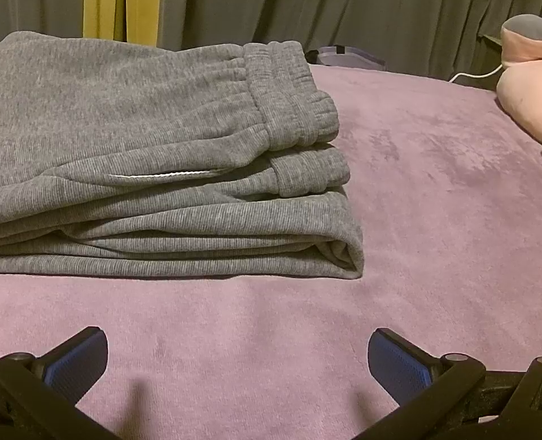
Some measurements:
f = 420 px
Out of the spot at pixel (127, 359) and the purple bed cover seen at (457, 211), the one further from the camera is the purple bed cover seen at (457, 211).
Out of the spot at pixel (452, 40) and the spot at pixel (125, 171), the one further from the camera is the spot at pixel (452, 40).
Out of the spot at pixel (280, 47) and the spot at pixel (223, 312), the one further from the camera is the spot at pixel (280, 47).
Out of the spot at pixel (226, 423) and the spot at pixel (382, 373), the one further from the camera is the spot at pixel (226, 423).
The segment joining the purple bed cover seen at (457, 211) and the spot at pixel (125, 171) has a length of 11.0 in.
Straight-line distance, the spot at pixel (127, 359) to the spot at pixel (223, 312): 2.5 in.
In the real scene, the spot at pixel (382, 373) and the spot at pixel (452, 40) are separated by 60.0 in, point to point.
